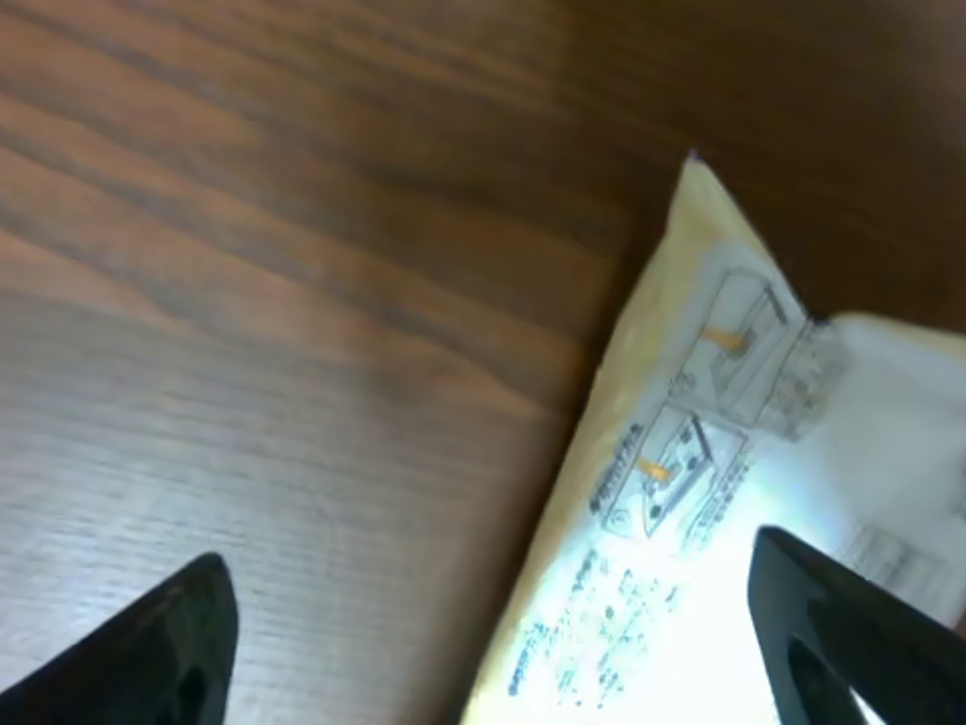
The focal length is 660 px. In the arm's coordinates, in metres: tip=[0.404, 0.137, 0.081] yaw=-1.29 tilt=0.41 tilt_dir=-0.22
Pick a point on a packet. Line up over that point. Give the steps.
Packet: at (781, 421)
Where the gripper would land: (408, 465)
Gap right in the image ≈ 0.097 m
Gap up in the image ≈ 0.014 m
Image right, in the arm's axes = (cos(yaw), sin(yaw)) = (cos(-1.29), sin(-1.29)) = (0.277, -0.961)
Image up, in the arm's axes = (-sin(yaw), cos(yaw)) = (0.961, 0.277)
Move = gap right × image right + gap up × image up = 0.097 × (0.277, -0.961) + 0.014 × (0.961, 0.277) = (0.040, -0.089) m
New position = tip + move = (0.404, 0.137) + (0.040, -0.089) = (0.444, 0.048) m
Length of the move = √(0.040² + (-0.089)²) = 0.098 m
Lined up to begin with (within 0.02 m)? 0.098 ≥ 0.02, so no
